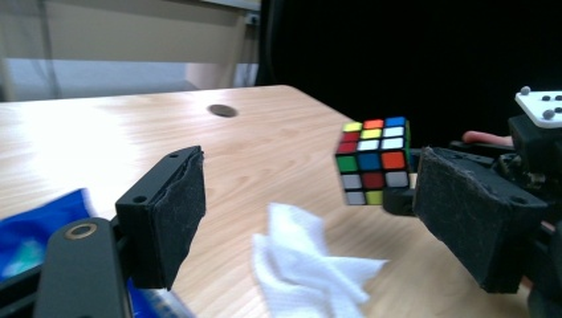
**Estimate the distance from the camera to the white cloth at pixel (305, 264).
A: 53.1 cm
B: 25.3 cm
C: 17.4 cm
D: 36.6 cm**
B

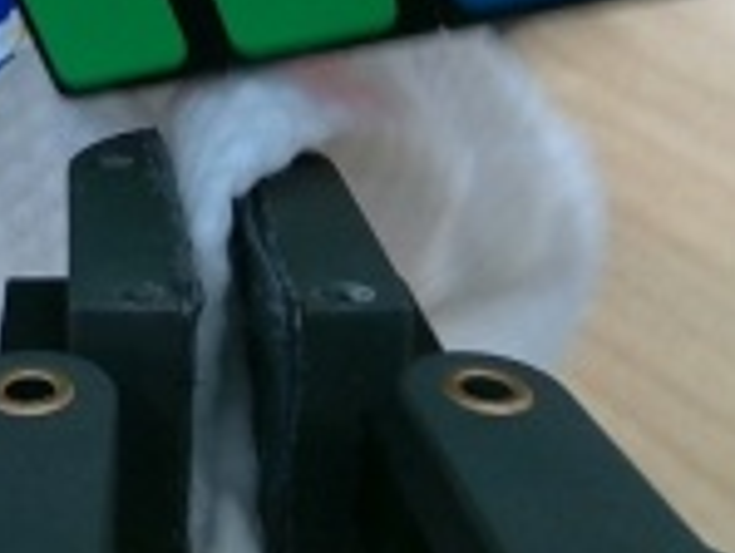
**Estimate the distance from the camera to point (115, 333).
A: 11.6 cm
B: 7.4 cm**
B

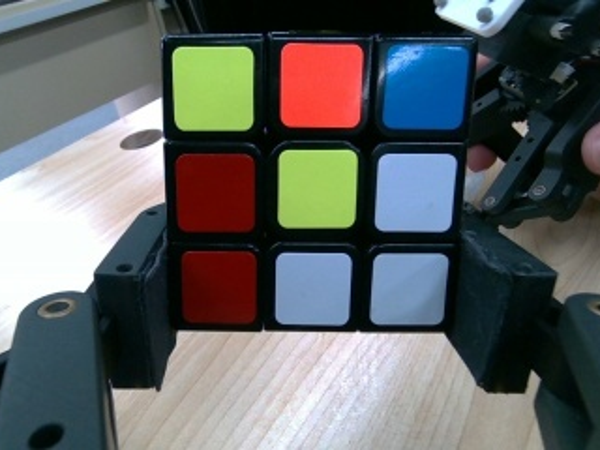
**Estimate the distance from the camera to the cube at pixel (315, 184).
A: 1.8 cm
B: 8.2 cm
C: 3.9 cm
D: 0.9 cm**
B

